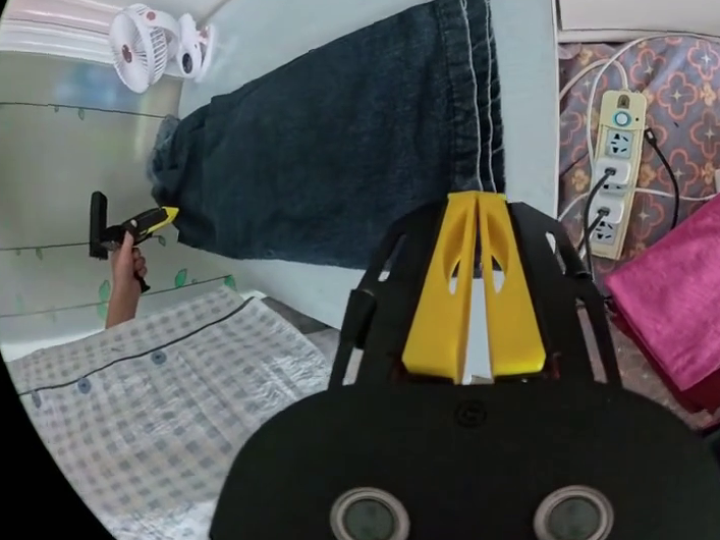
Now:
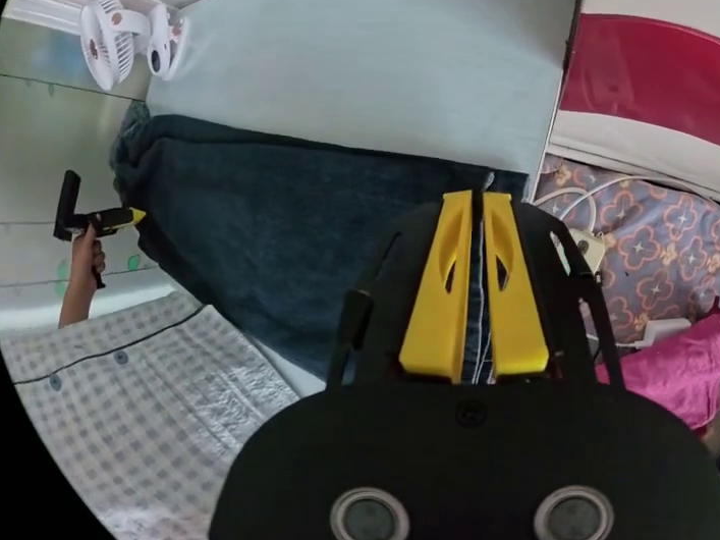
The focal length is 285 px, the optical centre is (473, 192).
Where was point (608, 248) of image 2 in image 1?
[648, 103]
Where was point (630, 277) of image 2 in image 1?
[681, 127]
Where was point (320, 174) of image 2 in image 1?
[365, 37]
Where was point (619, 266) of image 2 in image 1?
[666, 118]
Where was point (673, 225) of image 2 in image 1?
[700, 65]
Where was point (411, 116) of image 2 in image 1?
out of view
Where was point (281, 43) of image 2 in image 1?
out of view
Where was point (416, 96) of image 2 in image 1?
out of view
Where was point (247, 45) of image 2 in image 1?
[279, 4]
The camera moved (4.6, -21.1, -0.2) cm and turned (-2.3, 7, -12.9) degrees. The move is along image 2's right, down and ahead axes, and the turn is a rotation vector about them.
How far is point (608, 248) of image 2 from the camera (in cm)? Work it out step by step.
Match in image 1: (648, 103)
Lens distortion: too large to triangulate
Depth ≈ 48.4 cm
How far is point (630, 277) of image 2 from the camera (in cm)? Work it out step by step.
Match in image 1: (681, 127)
Lens distortion: too large to triangulate
Depth ≈ 46.7 cm
